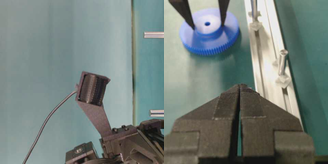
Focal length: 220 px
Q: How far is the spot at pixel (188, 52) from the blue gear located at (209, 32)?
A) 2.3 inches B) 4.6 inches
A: A
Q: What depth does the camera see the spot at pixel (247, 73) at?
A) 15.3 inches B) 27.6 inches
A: A
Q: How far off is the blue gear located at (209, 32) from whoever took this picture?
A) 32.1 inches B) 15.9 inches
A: B
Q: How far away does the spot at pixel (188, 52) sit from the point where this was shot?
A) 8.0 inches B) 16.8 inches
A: B
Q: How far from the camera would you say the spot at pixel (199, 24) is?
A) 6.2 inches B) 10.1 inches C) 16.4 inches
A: C
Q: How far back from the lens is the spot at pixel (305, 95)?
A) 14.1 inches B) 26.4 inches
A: A
